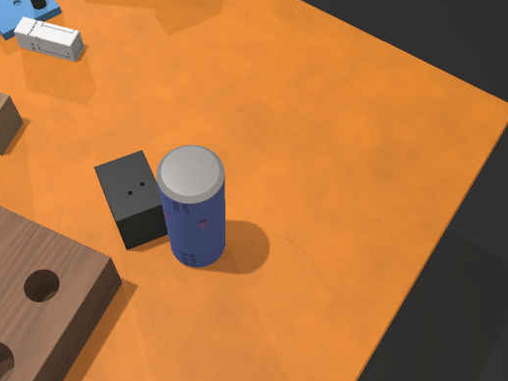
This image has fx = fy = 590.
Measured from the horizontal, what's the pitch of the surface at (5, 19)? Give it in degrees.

~0°

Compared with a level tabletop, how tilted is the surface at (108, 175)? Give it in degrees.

~0°

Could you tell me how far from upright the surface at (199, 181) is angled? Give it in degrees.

~90°

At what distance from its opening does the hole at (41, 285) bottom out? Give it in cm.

~5.1 cm

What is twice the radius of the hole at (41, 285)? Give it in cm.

~2.9 cm

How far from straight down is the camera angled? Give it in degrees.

~30°

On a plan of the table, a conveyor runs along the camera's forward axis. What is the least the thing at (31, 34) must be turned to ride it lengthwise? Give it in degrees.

~77°

